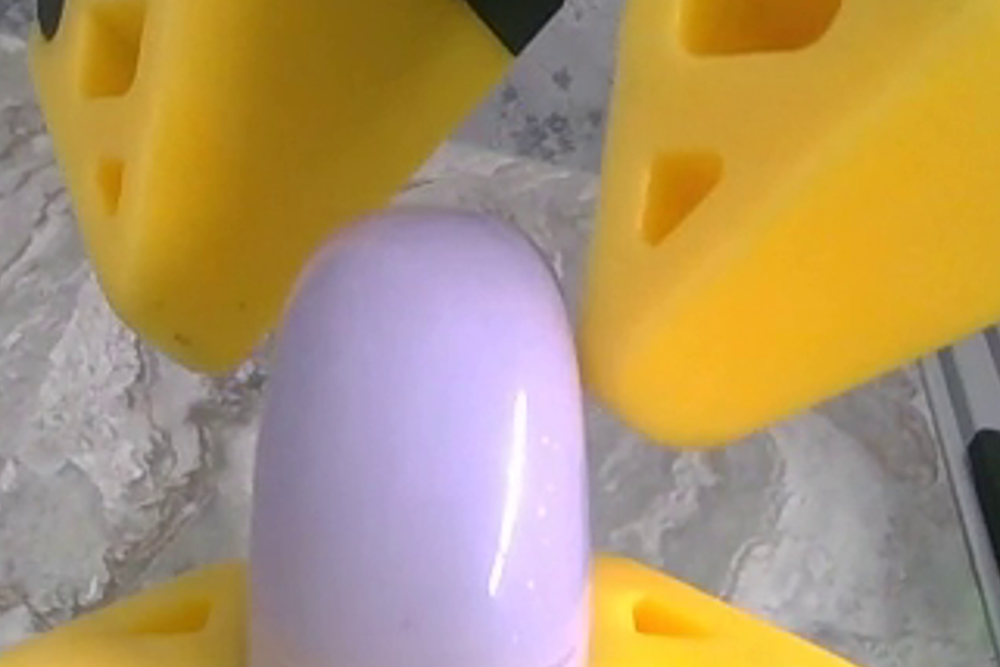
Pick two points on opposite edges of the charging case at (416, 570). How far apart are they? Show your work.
Physical size ≈ 1.9 cm
Edge pixels: (247, 570), (587, 570)
Size in pixels = 587 - 247 = 340 px
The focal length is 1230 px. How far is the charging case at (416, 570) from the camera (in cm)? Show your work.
Distance = focal length × physical size / size in pixels = 1230 × 1.9 / 340 = 6.9 cm
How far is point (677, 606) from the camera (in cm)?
8.0
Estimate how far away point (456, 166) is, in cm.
66.2
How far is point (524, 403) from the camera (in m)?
0.069
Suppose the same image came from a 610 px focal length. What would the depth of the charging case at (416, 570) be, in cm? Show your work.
Distance = focal length × physical size / size in pixels = 610 × 1.9 / 340 = 3.4 cm
